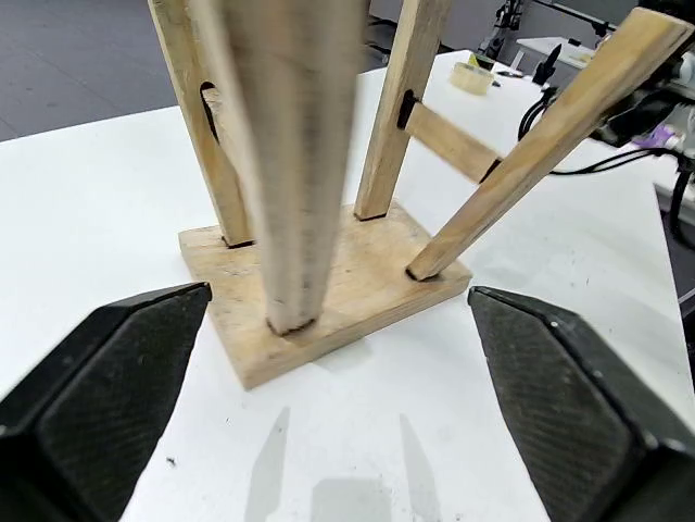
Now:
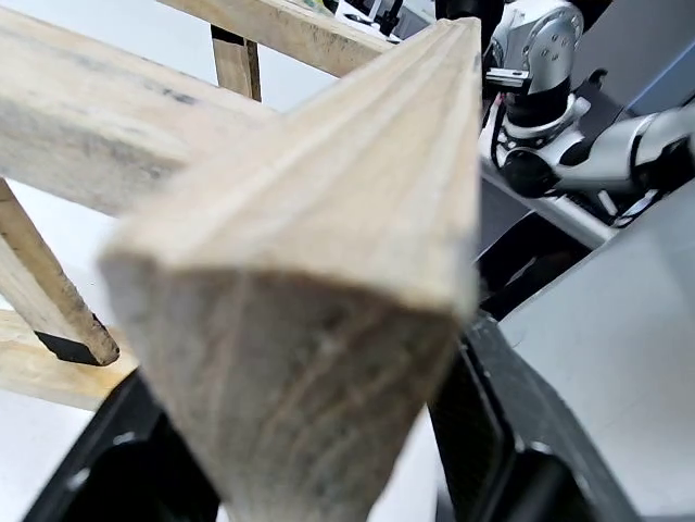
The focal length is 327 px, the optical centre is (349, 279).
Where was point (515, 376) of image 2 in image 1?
on the gripper
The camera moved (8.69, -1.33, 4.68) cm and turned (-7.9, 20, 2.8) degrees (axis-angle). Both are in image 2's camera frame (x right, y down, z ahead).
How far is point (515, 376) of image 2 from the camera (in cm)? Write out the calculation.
Same point in image 1: it moves with the camera, so can't triangulate
Estimated depth: about 6.1 cm
